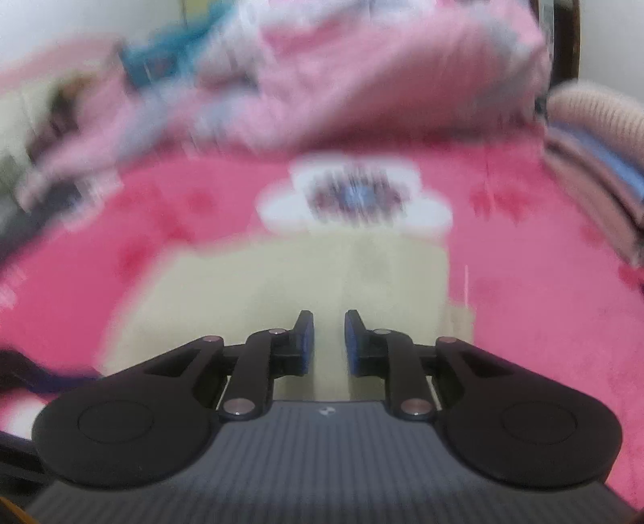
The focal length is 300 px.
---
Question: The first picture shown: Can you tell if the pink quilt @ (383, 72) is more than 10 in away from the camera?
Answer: yes

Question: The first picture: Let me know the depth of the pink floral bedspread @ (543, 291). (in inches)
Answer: roughly 8.8 in

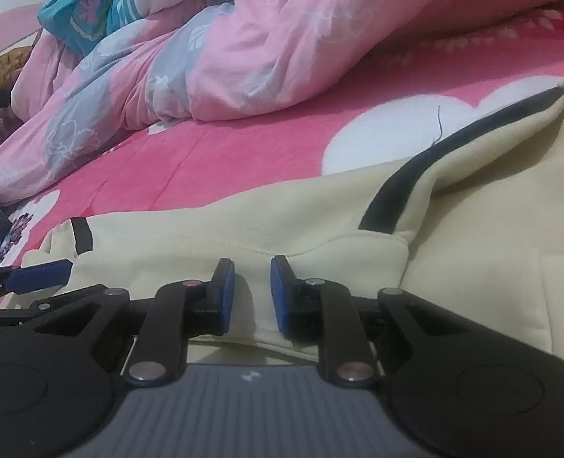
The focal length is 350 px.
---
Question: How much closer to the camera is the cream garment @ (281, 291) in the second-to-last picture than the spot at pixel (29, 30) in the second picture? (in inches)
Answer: 31.3 in

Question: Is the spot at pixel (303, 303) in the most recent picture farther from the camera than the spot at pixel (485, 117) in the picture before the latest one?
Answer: no

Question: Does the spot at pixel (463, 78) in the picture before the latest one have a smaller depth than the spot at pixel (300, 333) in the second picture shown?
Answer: no

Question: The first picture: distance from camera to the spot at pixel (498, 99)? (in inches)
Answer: roughly 18.2 in

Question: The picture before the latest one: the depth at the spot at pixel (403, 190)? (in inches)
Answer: roughly 15.4 in

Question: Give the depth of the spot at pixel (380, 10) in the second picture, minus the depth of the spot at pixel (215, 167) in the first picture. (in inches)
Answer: -13.4 in

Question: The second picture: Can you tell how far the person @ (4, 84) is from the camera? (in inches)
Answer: roughly 27.3 in

